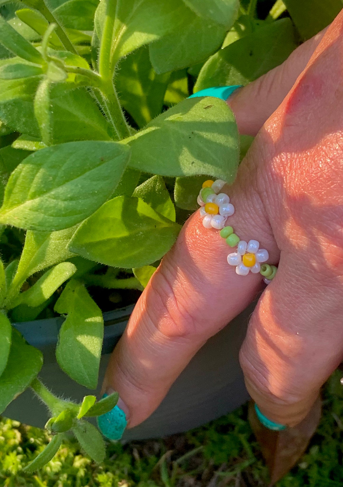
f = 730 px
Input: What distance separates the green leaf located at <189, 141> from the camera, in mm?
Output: Roughly 220 millimetres from the viewpoint.
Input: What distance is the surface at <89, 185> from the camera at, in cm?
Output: About 20.8 centimetres from the camera.
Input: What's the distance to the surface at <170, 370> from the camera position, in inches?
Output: Somewhere near 11.0 inches.
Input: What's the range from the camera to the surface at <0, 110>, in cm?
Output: It's about 23.8 centimetres away.
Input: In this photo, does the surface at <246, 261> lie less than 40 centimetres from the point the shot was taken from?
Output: Yes.
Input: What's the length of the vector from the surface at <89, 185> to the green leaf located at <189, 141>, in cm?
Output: It comes to 3.4 centimetres.
